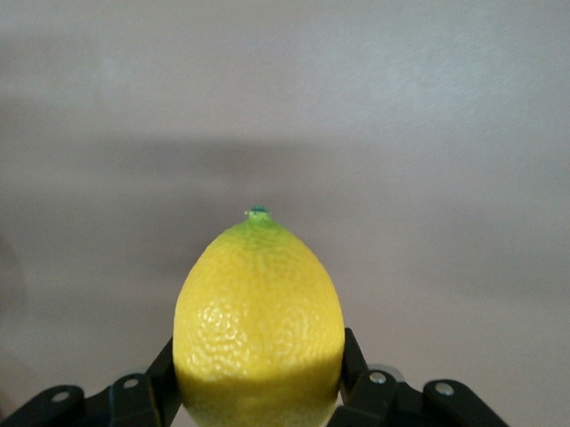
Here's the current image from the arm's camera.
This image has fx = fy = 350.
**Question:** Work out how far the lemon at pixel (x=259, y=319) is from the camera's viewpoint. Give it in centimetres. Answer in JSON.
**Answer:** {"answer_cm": 10.5}

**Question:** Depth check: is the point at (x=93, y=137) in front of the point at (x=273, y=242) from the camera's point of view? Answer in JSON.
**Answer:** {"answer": false}

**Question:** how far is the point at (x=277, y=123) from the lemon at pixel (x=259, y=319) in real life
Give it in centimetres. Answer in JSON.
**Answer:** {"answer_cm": 21.6}

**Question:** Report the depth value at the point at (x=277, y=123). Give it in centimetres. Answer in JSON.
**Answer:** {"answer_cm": 29.1}

